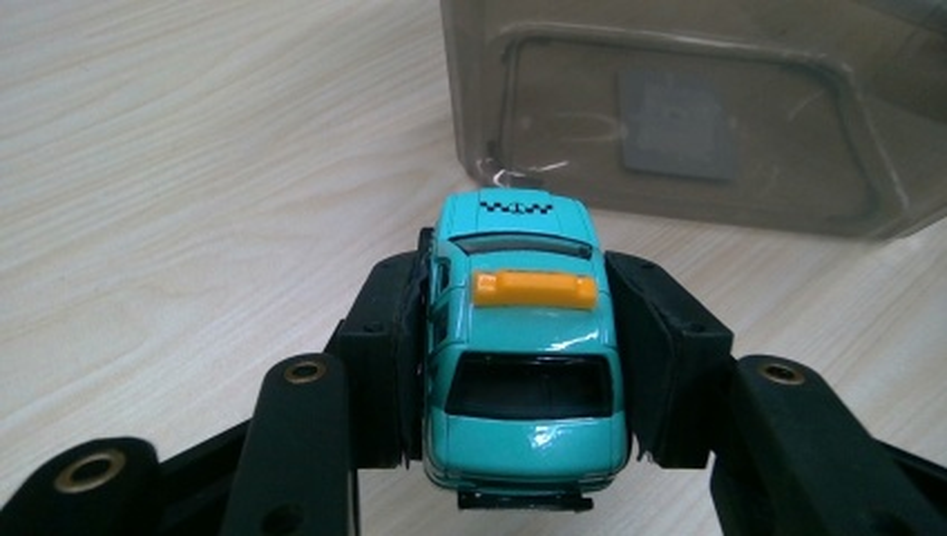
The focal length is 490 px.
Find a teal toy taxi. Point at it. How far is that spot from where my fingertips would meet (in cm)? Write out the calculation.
Where the fingertips would meet: pixel (517, 295), depth ≈ 11.2 cm
Teal toy taxi: pixel (523, 358), depth ≈ 8.0 cm
Ahead = object depth - fingertip depth = 8.0 - 11.2 = -3.2 cm
Right of the fingertips ≈ -0.2 cm
Down from the fingertips ≈ 0.8 cm
Distance = √(ahead² + right² + down²) = √((-3.2)² + (-0.2)² + 0.8²) = 3.3 cm
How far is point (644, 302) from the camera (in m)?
0.082
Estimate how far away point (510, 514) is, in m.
0.146
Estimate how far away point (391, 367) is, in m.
0.074
